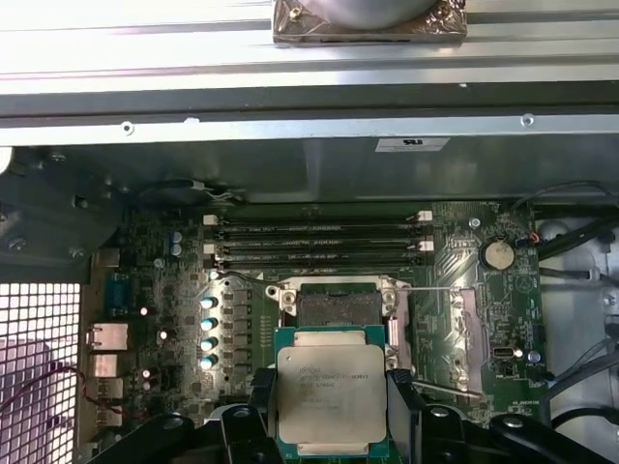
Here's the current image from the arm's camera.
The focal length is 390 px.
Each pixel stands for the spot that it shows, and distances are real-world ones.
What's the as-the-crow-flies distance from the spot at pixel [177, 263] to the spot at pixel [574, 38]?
Around 0.362 meters.
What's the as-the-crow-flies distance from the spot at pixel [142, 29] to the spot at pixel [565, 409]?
Around 0.442 meters.
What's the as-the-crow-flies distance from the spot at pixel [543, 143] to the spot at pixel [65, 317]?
Around 0.269 meters.
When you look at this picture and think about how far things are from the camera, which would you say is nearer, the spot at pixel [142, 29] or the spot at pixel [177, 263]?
The spot at pixel [177, 263].
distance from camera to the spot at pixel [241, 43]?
Around 0.317 meters.
